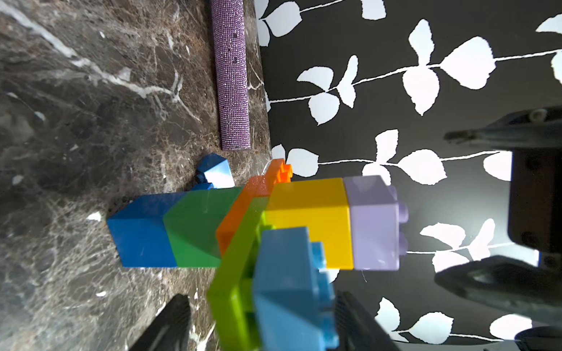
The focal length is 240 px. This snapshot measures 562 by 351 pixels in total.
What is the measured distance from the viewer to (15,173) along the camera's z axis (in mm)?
93

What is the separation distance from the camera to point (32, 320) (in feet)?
0.32

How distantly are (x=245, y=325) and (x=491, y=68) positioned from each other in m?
0.75

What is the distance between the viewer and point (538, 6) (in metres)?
0.55

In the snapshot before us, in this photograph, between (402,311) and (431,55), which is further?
(402,311)

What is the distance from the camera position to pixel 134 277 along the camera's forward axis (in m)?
0.15

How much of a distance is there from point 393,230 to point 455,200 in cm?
64.5

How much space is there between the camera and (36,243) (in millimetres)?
100

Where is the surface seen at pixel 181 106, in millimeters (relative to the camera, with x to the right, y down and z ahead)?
(-96, -62, 223)

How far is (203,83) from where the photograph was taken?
0.27 m

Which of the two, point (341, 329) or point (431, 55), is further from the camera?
point (431, 55)

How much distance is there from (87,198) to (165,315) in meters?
0.09

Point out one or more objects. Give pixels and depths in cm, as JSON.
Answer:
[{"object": "yellow block", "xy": [309, 216], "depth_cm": 11.3}]

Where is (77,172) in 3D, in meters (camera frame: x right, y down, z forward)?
(-0.108, -0.002, 0.120)

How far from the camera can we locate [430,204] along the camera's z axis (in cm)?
64.9

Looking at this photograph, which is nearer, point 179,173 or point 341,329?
point 341,329

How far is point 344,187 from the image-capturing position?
4.90 inches

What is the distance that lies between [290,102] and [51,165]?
0.60 m
